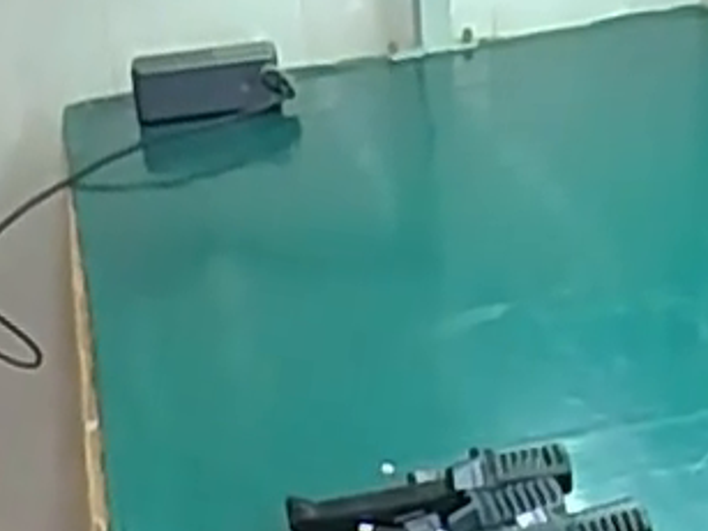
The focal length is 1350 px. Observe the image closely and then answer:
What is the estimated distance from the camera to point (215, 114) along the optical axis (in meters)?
1.15

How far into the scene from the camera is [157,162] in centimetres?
111.6

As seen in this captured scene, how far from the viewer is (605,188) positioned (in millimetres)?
1333

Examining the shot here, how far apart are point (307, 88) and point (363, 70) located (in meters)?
0.06

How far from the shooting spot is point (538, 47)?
1311 mm

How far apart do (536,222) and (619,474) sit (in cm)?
68.7

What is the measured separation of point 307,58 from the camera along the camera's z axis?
4.086 feet

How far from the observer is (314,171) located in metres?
1.24

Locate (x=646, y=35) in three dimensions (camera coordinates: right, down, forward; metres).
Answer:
(0.292, -0.227, 1.402)

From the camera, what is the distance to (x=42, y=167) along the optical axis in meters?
1.26

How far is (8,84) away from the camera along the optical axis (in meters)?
1.30

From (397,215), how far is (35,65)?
1.214ft

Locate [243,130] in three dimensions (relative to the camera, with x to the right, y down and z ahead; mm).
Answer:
(-95, -114, 1165)

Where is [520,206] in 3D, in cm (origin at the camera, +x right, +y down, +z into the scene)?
(15.3, -5.3, 127.8)

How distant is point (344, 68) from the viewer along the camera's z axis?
1276 mm
